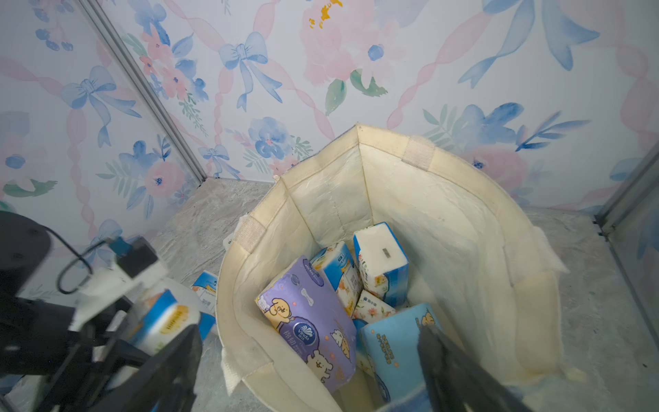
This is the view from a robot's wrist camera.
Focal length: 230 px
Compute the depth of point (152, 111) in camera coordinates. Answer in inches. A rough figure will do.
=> 31 in
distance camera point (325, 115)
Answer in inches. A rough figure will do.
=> 24 in
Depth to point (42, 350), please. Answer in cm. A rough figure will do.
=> 21 cm
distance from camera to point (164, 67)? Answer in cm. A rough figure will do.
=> 69 cm
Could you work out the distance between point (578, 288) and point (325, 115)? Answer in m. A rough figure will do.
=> 0.60 m
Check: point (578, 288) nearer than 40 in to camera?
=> yep
